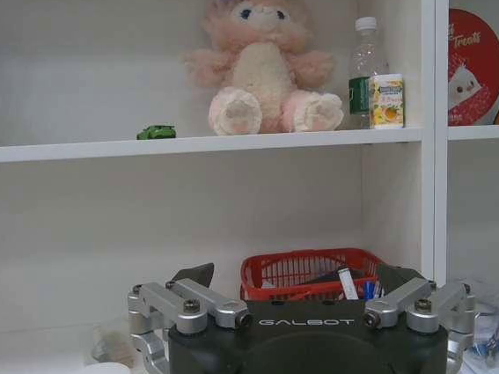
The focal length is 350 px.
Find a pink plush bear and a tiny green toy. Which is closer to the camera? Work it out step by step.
Pink plush bear: pixel (257, 29), depth ≈ 55.6 cm
Tiny green toy: pixel (154, 132), depth ≈ 50.3 cm
Comparison: 50.3 < 55.6
Closer: tiny green toy
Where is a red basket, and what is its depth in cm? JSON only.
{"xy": [287, 271], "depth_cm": 71.2}
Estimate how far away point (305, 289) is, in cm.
53.1
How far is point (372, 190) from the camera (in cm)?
66.3
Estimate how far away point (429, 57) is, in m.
0.461
